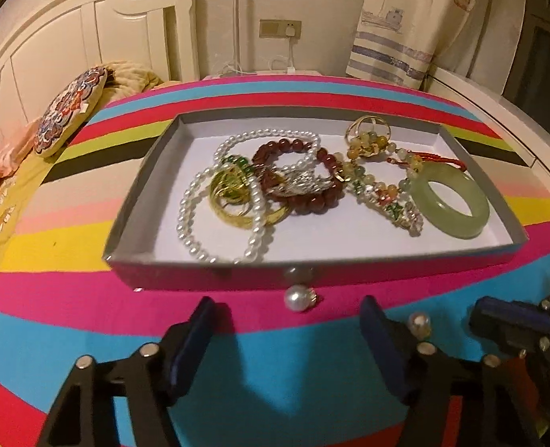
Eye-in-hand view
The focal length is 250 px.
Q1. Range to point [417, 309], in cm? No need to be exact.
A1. 12 cm

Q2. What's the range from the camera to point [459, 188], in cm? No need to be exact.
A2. 18 cm

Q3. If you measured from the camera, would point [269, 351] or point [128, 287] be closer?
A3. point [269, 351]

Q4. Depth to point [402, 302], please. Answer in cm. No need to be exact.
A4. 12 cm

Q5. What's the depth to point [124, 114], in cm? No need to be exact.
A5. 32 cm

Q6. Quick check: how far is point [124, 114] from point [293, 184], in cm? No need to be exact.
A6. 34 cm

